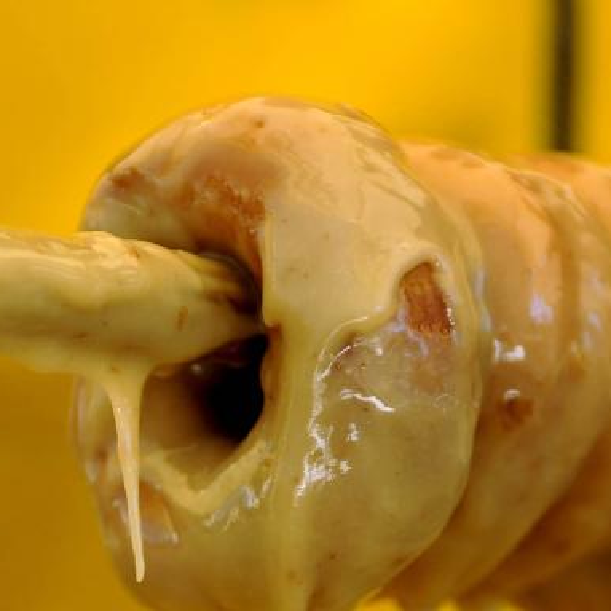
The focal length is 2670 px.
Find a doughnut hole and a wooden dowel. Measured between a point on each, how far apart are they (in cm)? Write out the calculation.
Doughnut hole: pixel (206, 407), depth: about 43.6 cm
Wooden dowel: pixel (216, 305), depth: about 41.1 cm
Offset across the image: about 1.5 cm
Depth offset = 43.6 - 41.1 = 2.5 cm
Total distance = sqrt(offset across the image^2 + depth offset^2) = sqrt(1.5^2 + 2.5^2) = 2.9 cm
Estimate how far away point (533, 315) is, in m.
0.431
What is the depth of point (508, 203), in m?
0.439
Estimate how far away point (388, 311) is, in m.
0.405
